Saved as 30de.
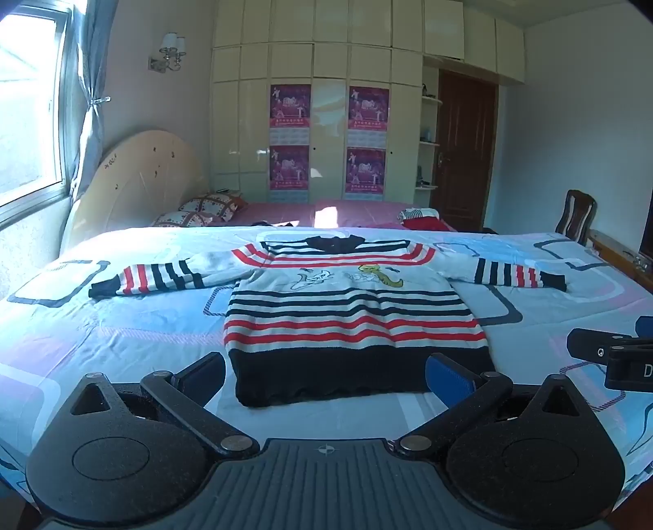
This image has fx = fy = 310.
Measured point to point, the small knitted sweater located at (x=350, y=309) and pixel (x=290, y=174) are 2629 millimeters apart.
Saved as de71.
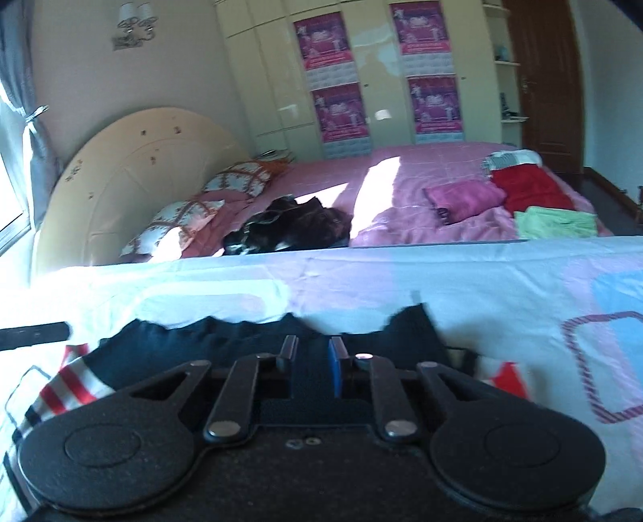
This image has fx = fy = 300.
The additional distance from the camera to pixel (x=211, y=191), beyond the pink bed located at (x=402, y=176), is 494 millimeters.
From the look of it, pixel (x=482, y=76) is 1620 millimeters from the camera.
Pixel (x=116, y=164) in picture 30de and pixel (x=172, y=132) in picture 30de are 823 millimeters apart.
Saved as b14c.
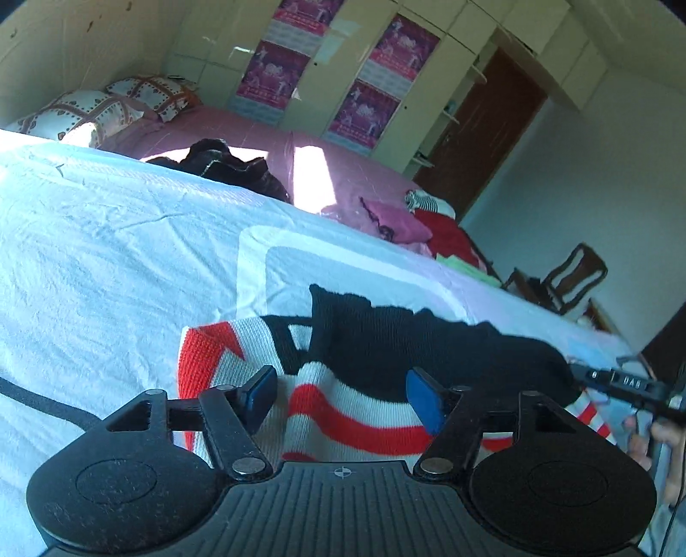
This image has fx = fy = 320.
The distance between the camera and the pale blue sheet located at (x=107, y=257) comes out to 169 millimeters.
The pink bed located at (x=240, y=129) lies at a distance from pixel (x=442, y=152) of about 2174 millimeters.
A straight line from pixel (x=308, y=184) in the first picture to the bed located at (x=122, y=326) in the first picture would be 2702 millimeters long.
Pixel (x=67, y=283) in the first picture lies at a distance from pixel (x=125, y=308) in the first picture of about 249 millimeters.
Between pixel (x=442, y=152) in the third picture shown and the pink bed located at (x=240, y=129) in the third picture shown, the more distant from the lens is pixel (x=442, y=152) in the third picture shown.
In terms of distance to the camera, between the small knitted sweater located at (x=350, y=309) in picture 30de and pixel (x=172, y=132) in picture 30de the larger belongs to pixel (x=172, y=132) in picture 30de.
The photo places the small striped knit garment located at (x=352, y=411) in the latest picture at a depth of 174 millimeters.
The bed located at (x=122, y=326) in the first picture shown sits 434 millimeters from the camera.
